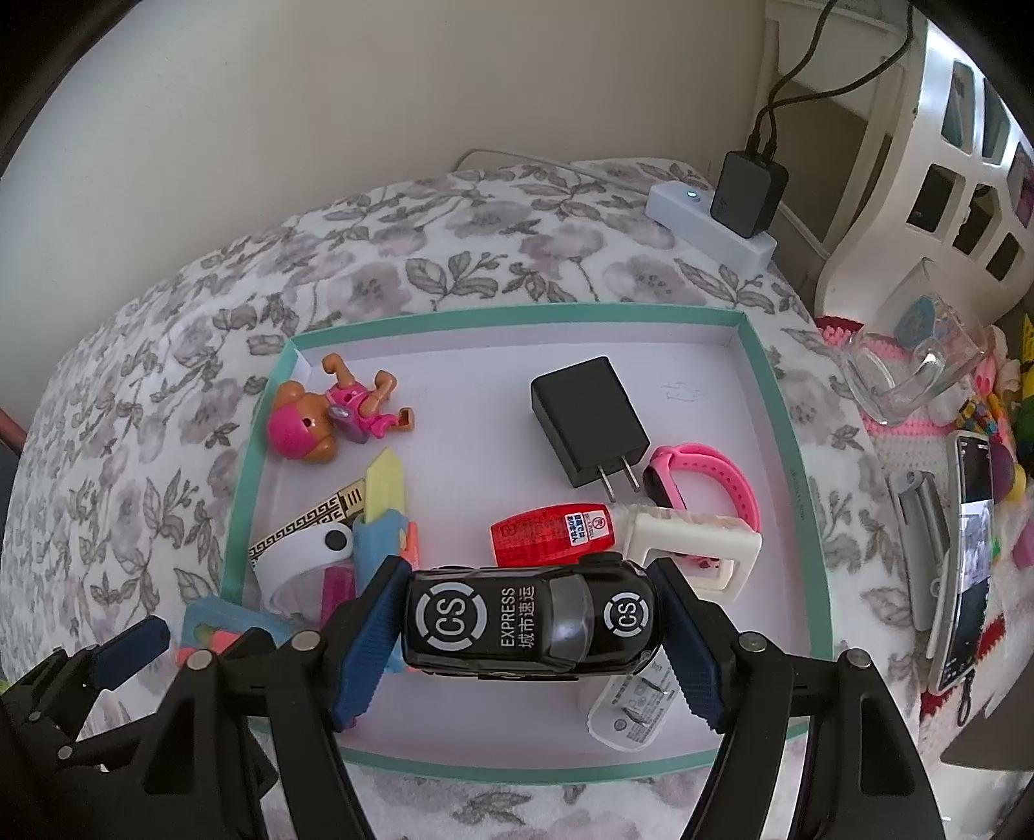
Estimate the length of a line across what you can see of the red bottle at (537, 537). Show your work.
True size ≈ 5.1 cm
Endpoints: (492, 543), (612, 528)
Apparent size = √((612 - 492)² + (543 - 528)²) = 121 px
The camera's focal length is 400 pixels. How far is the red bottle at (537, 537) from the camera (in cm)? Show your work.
Depth = focal length · true size / apparent size = 400 · 5.1 / 121 = 16.9 cm
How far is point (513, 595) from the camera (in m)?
0.09
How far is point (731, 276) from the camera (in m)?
0.26
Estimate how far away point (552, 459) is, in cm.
20.3
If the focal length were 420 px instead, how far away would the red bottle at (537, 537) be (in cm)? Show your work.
Depth = focal length · true size / apparent size = 420 · 5.1 / 121 = 17.7 cm
